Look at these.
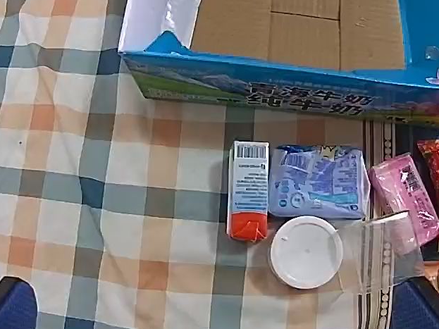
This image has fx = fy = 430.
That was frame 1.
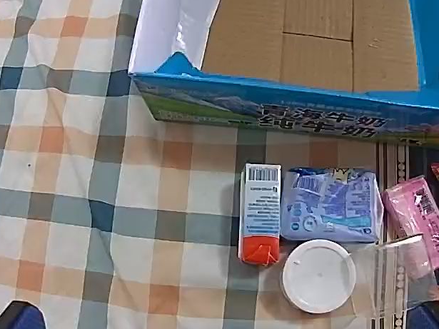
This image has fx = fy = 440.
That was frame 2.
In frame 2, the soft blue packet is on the right.
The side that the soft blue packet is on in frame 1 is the right.
